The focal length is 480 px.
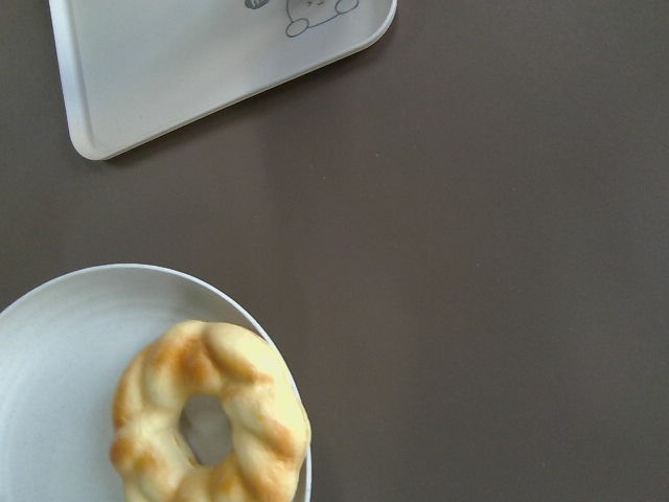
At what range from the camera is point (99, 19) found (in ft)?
1.431

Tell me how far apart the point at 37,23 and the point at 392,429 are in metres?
0.493

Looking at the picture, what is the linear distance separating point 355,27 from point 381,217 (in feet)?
0.451

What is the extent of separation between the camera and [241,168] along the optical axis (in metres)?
0.375

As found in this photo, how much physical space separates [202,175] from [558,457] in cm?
31.9

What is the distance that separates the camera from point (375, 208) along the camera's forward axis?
336mm

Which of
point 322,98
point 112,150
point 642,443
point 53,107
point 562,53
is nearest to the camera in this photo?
point 642,443

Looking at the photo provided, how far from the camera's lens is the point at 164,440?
0.656ft

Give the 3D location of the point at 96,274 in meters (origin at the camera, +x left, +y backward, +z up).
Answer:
(0.113, -0.228, -0.012)

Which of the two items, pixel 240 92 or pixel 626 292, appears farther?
pixel 240 92

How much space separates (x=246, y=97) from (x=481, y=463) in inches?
12.03

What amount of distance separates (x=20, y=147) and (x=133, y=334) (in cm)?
33.8

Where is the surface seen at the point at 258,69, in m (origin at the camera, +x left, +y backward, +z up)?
(0.059, -0.373, 0.139)

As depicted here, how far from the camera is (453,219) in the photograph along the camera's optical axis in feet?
1.040

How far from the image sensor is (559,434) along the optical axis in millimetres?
288

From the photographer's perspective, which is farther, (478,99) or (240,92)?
(240,92)

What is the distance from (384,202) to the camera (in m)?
0.334

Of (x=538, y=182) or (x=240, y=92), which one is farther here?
(x=240, y=92)

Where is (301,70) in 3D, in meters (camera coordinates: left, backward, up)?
(0.025, -0.353, 0.130)

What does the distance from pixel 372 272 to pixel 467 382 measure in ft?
0.308

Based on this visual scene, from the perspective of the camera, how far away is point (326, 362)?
1.122 feet

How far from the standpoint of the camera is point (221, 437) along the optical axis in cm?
22.0

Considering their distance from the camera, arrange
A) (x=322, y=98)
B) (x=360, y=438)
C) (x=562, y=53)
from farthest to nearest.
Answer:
1. (x=322, y=98)
2. (x=360, y=438)
3. (x=562, y=53)
